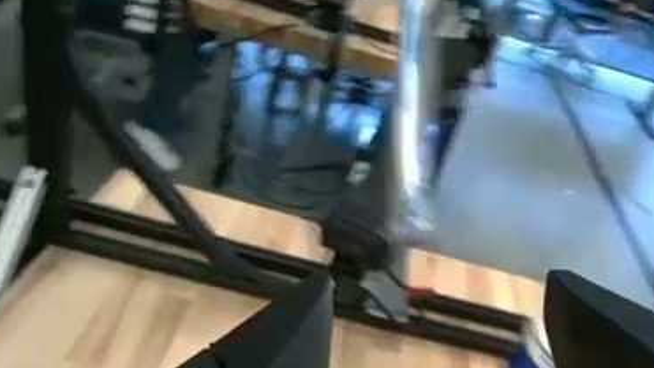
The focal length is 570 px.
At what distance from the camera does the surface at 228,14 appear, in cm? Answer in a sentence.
The surface at 228,14 sits 157.8 cm from the camera.
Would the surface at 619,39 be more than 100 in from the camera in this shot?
Yes
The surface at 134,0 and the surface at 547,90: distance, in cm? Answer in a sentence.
Going straight from the surface at 134,0 to the surface at 547,90 covers 307.7 cm.
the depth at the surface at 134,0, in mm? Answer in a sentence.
The surface at 134,0 is at a depth of 1724 mm.
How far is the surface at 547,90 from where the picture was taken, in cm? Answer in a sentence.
The surface at 547,90 is at a depth of 396.4 cm.
